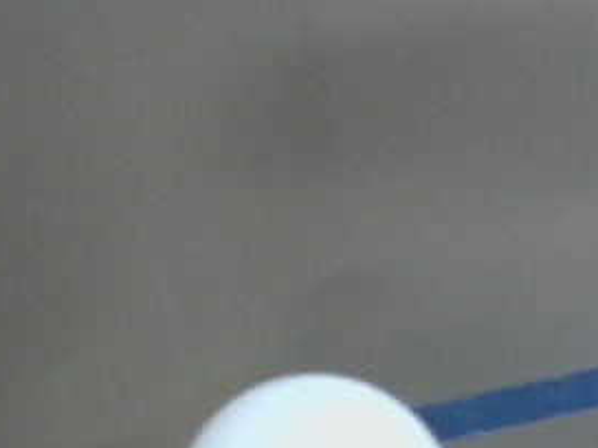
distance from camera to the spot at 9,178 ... 20 centimetres.
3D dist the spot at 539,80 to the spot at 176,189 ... 8 centimetres.
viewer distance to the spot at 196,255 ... 21 centimetres.
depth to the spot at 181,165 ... 20 centimetres.
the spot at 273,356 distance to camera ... 21 centimetres.
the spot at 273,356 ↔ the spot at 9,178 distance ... 7 centimetres.
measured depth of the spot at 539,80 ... 21 centimetres.
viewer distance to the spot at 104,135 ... 20 centimetres.
